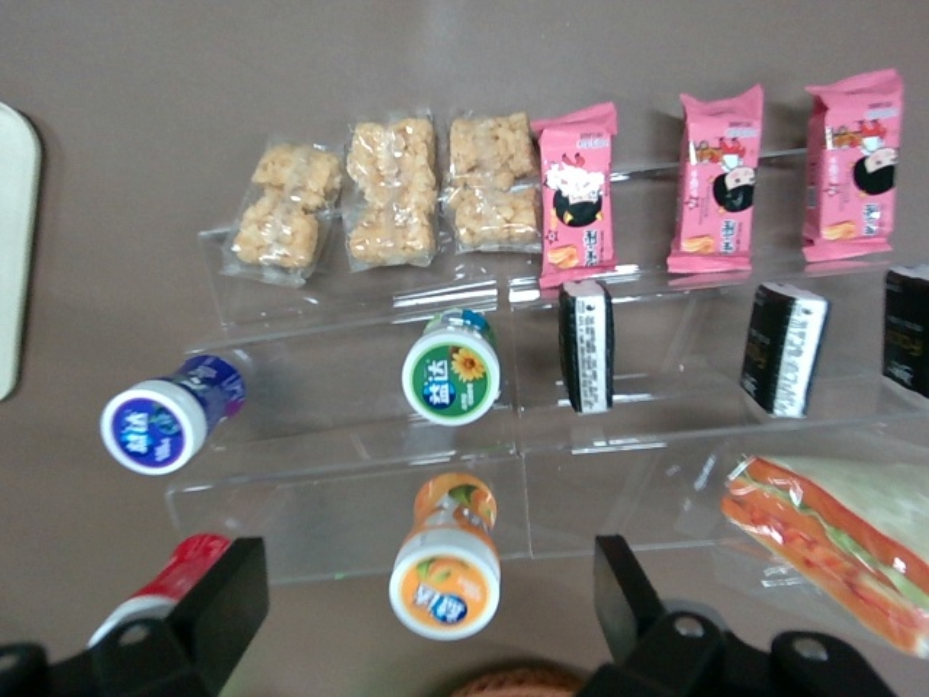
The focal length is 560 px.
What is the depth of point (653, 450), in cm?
49.9
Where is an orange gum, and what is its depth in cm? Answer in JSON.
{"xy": [446, 567], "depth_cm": 27.5}
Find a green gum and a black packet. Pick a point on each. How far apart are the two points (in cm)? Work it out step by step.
Green gum: pixel (452, 371), depth ≈ 31.6 cm
Black packet: pixel (587, 346), depth ≈ 33.9 cm
Offset across the image ≈ 8.2 cm
Depth offset = 33.9 - 31.6 = 2.3 cm
Distance = √(offset across the image² + depth offset²) = √(8.2² + 2.3²) = 8.5 cm
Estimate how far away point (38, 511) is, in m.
0.541
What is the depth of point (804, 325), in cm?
33.0
